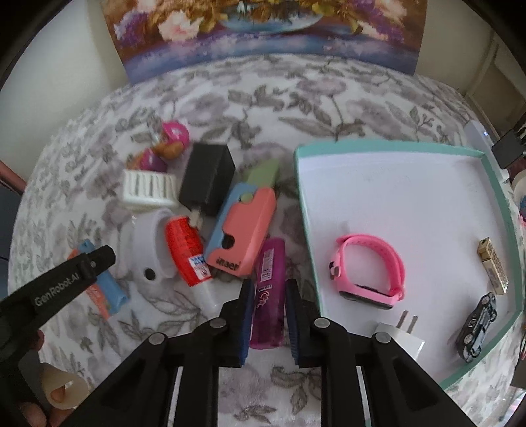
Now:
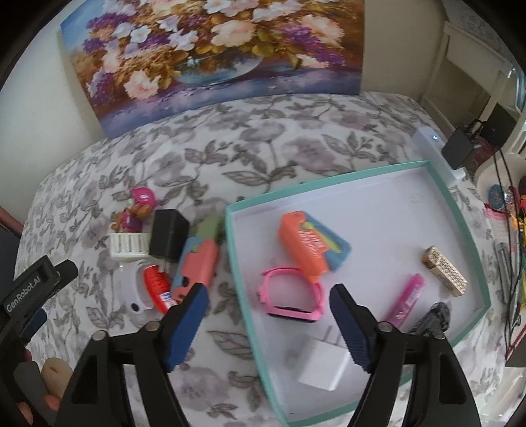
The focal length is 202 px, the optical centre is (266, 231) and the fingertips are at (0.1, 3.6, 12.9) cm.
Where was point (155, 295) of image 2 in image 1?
[182, 258]
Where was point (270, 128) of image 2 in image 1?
[330, 84]
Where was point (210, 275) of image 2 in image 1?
[264, 235]
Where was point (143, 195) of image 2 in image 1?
[174, 130]
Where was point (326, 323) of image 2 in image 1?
[400, 308]
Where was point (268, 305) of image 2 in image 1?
[345, 281]
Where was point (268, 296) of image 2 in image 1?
[345, 270]
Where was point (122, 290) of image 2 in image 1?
[133, 250]
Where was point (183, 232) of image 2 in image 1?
[227, 177]
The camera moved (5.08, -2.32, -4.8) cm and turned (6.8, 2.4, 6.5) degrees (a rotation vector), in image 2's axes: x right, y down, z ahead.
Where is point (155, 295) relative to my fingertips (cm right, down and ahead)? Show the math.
Match in image 1: (182, 258)
Lens distortion: too large to triangulate
Depth ≈ 17.9 cm
Right of the camera ≈ -11.5 cm
Down from the camera ≈ 6.6 cm
From the fingertips = (right, down, depth) − fingertips = (-11.5, 6.6, 17.9) − (0.1, 3.6, 12.9) = (-11.6, 3.0, 5.0) cm
Would the fingertips close on that exact spot? no
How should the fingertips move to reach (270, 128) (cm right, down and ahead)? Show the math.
Match in image 1: (330, 84)
Lens distortion: too large to triangulate
Depth ≈ 29.1 cm
Right of the camera ≈ 0.6 cm
Down from the camera ≈ -16.3 cm
From the fingertips = (right, down, depth) − fingertips = (0.6, -16.3, 29.1) − (0.1, 3.6, 12.9) = (0.5, -19.9, 16.2) cm
Would the fingertips close on that exact spot? no
